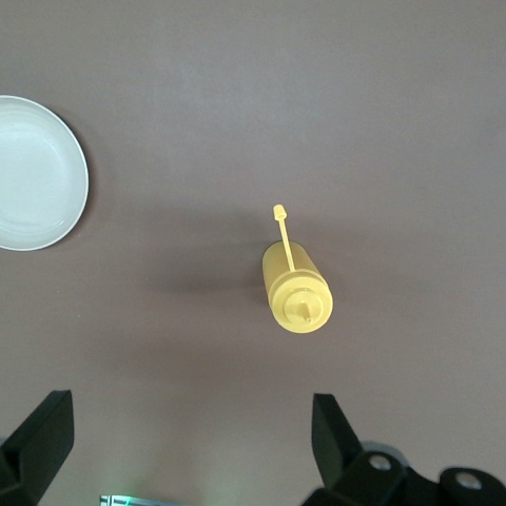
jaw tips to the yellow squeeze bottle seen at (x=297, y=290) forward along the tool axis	239 mm
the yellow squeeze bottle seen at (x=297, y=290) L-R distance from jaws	right by 87 mm
